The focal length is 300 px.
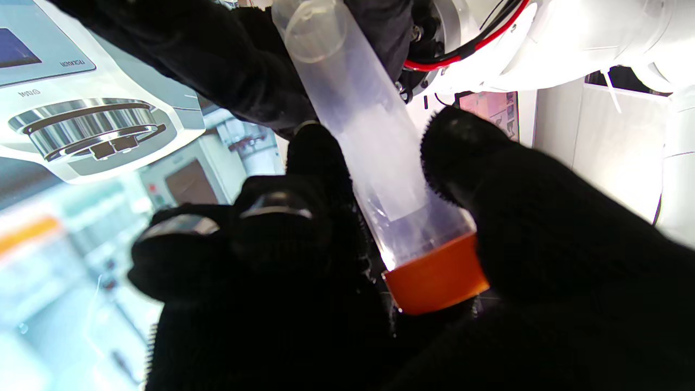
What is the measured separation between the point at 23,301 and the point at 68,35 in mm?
532

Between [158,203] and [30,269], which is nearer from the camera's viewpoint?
[30,269]

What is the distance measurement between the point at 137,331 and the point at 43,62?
575mm

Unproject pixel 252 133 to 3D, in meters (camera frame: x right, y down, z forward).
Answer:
(-0.394, -0.268, 1.259)

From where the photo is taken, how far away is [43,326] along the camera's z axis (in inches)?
19.34

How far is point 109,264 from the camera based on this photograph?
616 mm

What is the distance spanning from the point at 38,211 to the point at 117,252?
0.537 ft

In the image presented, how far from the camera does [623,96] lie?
2.60 m

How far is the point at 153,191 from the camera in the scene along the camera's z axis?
0.76 m

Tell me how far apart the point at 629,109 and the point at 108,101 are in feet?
11.83

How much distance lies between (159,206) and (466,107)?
873 millimetres

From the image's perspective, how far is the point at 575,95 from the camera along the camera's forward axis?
116.92 inches

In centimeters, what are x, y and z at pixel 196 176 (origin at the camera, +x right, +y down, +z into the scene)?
(-46.7, -6.3, 92.9)

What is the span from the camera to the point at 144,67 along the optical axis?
31.38 inches

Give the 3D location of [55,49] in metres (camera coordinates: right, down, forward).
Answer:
(-0.579, -0.292, 0.578)

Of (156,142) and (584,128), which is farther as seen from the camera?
(584,128)

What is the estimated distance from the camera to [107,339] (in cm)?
58.5

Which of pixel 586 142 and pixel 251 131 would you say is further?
pixel 586 142

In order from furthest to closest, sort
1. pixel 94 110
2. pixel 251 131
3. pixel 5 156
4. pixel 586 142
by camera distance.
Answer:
pixel 586 142 > pixel 251 131 > pixel 94 110 > pixel 5 156

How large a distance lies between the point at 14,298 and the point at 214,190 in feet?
1.90

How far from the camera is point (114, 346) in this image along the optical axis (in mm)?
597

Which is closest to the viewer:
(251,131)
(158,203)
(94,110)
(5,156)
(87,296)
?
(5,156)

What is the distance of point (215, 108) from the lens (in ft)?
3.58
